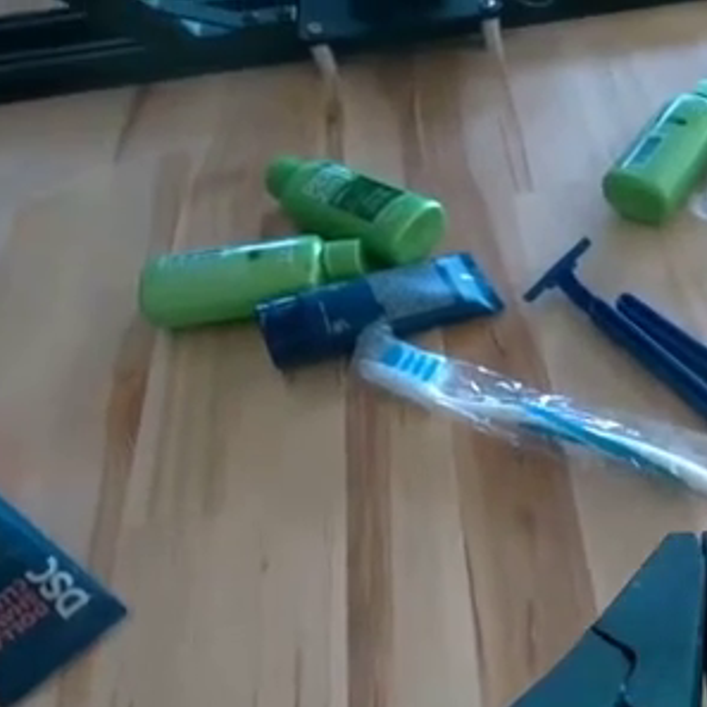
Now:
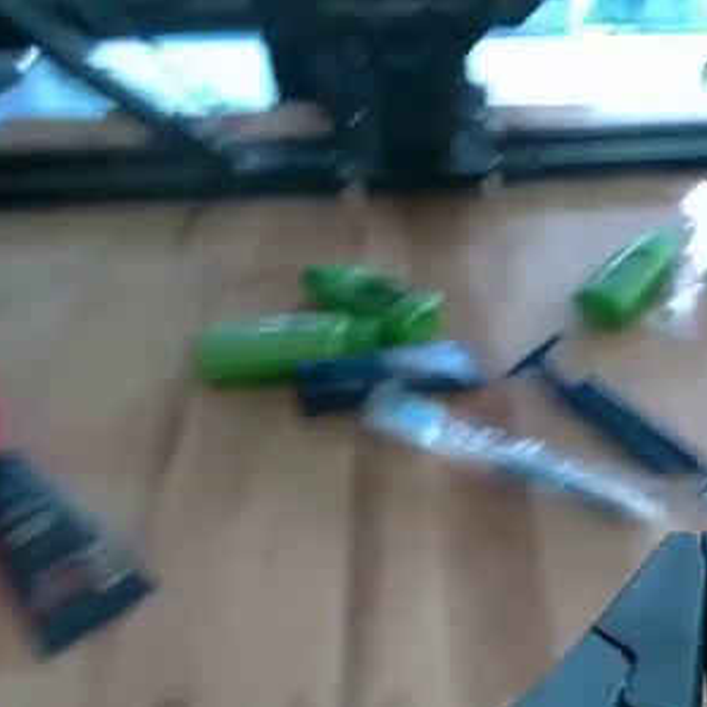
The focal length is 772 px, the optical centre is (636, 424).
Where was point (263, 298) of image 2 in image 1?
[226, 211]
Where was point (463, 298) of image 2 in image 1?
[468, 191]
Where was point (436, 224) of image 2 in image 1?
[429, 92]
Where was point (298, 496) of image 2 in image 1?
[284, 477]
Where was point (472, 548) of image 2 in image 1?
[498, 537]
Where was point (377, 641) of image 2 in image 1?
[391, 671]
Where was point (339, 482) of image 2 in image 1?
[331, 455]
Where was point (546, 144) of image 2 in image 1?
out of view
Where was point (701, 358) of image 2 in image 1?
out of view
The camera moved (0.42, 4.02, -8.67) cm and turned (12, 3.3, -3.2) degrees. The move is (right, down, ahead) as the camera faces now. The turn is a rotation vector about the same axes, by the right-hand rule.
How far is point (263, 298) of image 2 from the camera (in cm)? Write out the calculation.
In image 1: (226, 211)
Lens distortion: small
Corrected for the turn = (226, 211) rotated by (-12, -3.3, 3.2) degrees = (192, 350)
Shift in x = 192 - 263 = -71 px
Pixels from centre = 192 - 636 = -444 px
Depth = (focal length * move right - pixels from centre * move ahead) / shift = (772 * 0.42 - (-444) * (-8.67)) / (-71) = (324.24 - 3849.48) / (-71) = -3525.24 / (-71) = 49.7 cm
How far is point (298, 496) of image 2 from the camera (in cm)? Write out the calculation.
In image 1: (284, 477)
Lens distortion: small
Corrected for the turn = (284, 477) rotated by (-12, -3.3, 3.2) degrees = (208, 626)
Shift in y = 626 - 496 = 130 px
Pixels from centre = 626 - 424 = 202 px
Depth = (focal length * move down - pixels from centre * move ahead) / shift = (772 * 4.02 - 202 * (-8.67)) / 130 = (3103.44 - (-1751.34)) / 130 = 4854.78 / 130 = 37.3 cm
